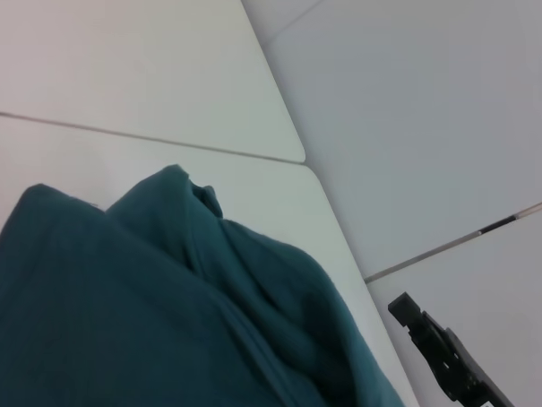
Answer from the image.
Is the spot at pixel x=248, y=176 more remote from the camera than the spot at pixel x=358, y=12?
Answer:
No.
Report the point-to-point distance between the spot at pixel x=181, y=146 and the spot at pixel x=52, y=186. Reply in plain English.
Answer:
The Euclidean distance from the spot at pixel x=181, y=146 to the spot at pixel x=52, y=186 measures 6.3 inches.
Which has the larger distance to the camera, the spot at pixel x=181, y=146 or the spot at pixel x=536, y=329? Reply in plain English.
Answer:
Comparing how far the spot at pixel x=181, y=146 and the spot at pixel x=536, y=329 are from the camera, the farther is the spot at pixel x=536, y=329.
